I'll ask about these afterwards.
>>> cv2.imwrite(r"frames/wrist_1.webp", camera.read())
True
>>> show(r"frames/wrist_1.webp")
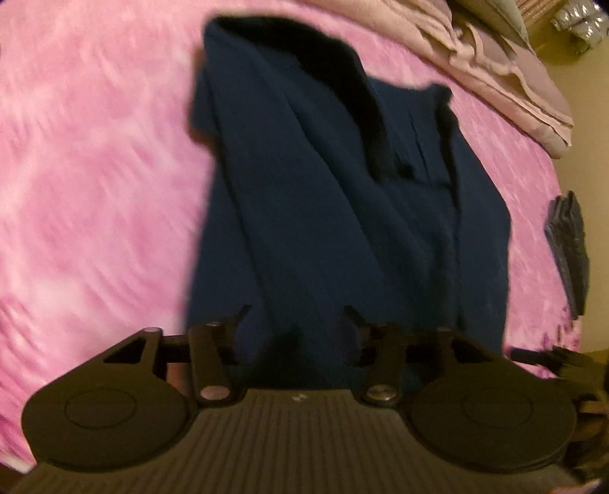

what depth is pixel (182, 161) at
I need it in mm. Close to 234 mm.
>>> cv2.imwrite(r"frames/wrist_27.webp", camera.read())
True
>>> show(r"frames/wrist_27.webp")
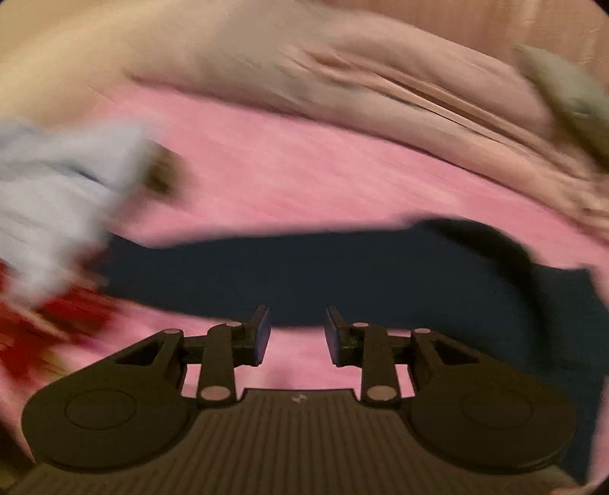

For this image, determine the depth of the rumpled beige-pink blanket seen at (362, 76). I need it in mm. It's 456 mm away.
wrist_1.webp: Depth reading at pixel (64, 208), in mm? Depth: 179 mm.
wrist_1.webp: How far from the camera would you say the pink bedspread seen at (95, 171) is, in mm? 197 mm from the camera.
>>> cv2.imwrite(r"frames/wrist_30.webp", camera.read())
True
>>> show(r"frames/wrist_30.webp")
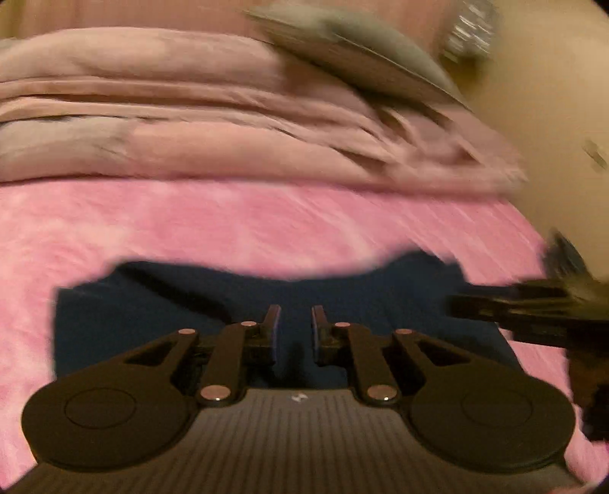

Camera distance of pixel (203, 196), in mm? Approximately 304 mm.
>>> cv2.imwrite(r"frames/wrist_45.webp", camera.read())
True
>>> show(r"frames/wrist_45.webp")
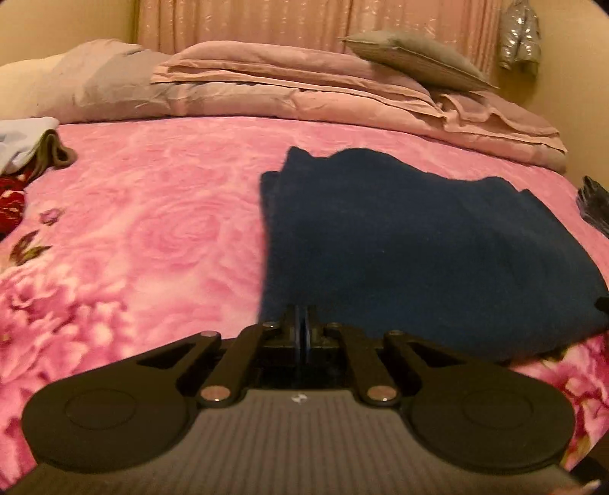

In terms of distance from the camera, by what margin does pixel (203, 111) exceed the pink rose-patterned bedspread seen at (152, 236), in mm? Pixel (203, 111) sits 349 mm further back.
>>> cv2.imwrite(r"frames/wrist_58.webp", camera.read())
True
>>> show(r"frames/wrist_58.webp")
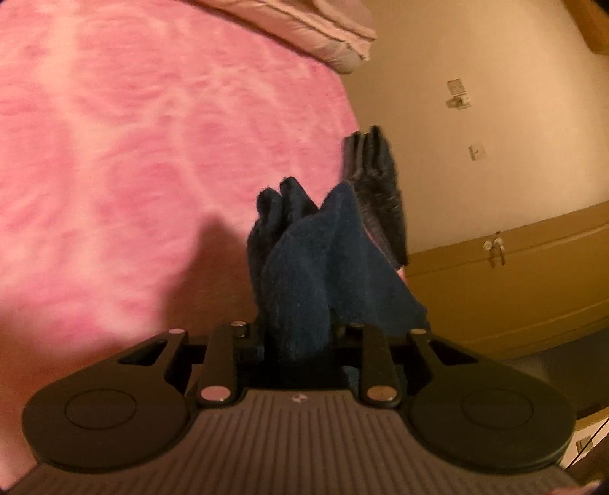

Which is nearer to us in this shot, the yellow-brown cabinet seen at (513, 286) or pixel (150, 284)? It's pixel (150, 284).
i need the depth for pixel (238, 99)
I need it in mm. I'd estimate 314 mm.
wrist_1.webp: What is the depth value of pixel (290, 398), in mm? Roughly 60 mm.
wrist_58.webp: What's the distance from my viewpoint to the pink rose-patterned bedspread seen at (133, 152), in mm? I'd estimate 179 mm.
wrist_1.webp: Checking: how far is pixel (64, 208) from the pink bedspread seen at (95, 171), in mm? Best guess: 43 mm.
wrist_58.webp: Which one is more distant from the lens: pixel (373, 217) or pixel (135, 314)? That would be pixel (373, 217).
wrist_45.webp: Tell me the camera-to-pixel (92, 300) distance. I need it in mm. Somewhere near 172 mm.
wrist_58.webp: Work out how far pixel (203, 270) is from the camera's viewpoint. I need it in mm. The depth is 217 mm.
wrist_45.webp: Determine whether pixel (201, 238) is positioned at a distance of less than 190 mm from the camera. No.
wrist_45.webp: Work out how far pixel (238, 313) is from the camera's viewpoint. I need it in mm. That's 184 mm.
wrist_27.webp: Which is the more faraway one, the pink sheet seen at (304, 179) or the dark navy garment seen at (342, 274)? The pink sheet, it's more distant.
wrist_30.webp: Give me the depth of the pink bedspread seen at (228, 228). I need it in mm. About 283 mm.
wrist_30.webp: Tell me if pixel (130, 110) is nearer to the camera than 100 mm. No.
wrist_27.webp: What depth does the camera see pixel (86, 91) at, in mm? Estimated at 470 mm.
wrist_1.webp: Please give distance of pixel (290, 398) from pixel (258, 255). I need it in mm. I get 163 mm.
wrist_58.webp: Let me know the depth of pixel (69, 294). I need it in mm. That's 122 mm.
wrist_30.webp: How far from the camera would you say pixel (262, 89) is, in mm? It's roughly 347 mm from the lens.
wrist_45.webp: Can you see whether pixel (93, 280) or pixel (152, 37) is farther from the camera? I think pixel (152, 37).
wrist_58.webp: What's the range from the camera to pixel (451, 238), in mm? Somewhere near 1542 mm.
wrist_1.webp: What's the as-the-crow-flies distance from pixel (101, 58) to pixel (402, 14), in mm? ~531 mm
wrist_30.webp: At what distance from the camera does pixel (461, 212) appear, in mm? Roughly 527 mm from the viewpoint.
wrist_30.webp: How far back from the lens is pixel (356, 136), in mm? Maybe 412 mm.
